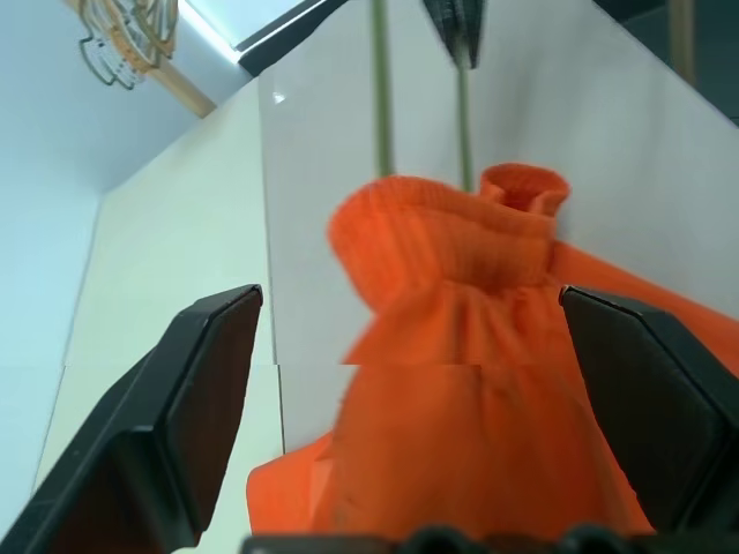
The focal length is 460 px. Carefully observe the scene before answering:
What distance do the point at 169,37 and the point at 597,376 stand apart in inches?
31.22

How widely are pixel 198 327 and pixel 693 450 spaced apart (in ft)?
0.250

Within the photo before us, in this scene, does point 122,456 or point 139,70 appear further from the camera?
point 139,70

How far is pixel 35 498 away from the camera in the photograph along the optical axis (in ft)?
0.177

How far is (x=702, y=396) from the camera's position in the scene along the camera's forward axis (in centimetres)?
6.3

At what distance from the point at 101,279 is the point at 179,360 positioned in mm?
802

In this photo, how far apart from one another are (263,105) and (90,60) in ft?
0.901

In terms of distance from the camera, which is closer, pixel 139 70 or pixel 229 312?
pixel 229 312

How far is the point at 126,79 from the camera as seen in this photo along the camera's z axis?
0.695 metres

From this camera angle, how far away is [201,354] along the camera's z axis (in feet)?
0.228

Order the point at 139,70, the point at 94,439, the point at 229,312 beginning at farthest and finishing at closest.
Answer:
the point at 139,70 > the point at 229,312 > the point at 94,439

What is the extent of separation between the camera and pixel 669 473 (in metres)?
0.069

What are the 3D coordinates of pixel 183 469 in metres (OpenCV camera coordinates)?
(-0.026, 0.027, 0.063)

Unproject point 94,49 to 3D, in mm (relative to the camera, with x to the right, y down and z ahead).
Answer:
(-413, -342, 688)

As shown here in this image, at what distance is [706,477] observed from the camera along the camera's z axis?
63 millimetres

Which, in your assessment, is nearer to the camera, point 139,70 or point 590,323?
point 590,323

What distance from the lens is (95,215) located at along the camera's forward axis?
2.745 ft

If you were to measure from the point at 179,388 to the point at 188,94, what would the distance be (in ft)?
2.916

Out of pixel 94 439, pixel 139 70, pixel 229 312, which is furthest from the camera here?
pixel 139 70

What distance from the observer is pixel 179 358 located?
0.223ft

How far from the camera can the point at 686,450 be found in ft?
0.213

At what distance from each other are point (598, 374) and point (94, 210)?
939 mm

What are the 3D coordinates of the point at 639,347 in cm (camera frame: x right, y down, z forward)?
(4.5, 1.2, 7.5)
